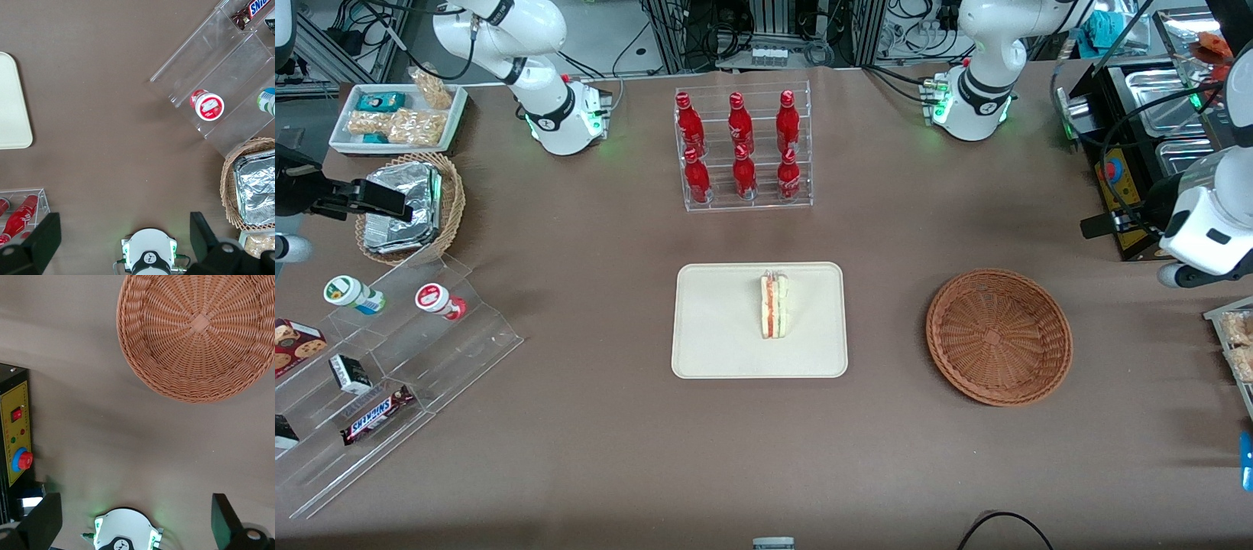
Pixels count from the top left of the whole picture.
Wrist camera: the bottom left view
Would you say the point at 21,370 is behind the basket at 204,323, depth-wise, from the camera's view? True or false? -> true
Let me know how far beyond the point at 220,503 the point at 162,531 sits along the viewing direction. Measure in centimeters. No need to be exact. Leave out the unit. -> 61
Looking at this photo, what's the depth of the point at 253,483? Measure in centimeters. No need to be exact. Leave out the unit. -> 62
Which object lies further away from the lens, the point at 50,427 or the point at 128,328? -> point at 50,427
Depth estimate for the point at 40,378, please. Measure in centimeters. No need to be exact. Leave out the unit. -> 59
